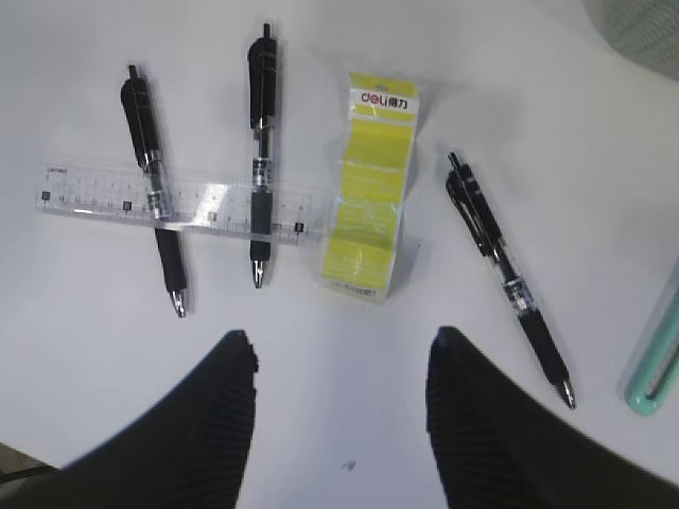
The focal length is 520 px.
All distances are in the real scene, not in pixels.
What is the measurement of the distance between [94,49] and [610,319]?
331mm

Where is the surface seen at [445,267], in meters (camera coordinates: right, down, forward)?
(0.057, 0.018, 0.289)

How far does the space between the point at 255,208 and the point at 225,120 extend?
57 mm

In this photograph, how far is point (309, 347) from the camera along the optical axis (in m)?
0.299

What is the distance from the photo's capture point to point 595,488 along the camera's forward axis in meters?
0.062

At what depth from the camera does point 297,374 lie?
0.301 m

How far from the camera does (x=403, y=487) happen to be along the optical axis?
29.4cm

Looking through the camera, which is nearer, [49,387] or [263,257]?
[263,257]

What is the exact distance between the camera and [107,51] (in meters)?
0.313

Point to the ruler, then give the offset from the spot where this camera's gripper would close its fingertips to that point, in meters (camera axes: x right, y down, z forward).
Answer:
[186,205], offset (-0.087, -0.042, 0.176)

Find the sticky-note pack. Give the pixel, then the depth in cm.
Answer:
(371,188), 28.7 cm

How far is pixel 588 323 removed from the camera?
0.918ft

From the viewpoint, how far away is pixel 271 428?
0.995 feet

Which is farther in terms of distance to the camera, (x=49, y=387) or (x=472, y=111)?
(x=49, y=387)

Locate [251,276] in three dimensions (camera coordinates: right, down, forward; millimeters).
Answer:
(-52, 24, 303)

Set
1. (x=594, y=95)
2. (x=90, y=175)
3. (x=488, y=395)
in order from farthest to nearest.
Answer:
(x=90, y=175) > (x=594, y=95) > (x=488, y=395)

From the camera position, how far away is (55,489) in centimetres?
6.2

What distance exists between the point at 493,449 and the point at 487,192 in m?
0.224

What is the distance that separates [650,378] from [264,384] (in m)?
0.207
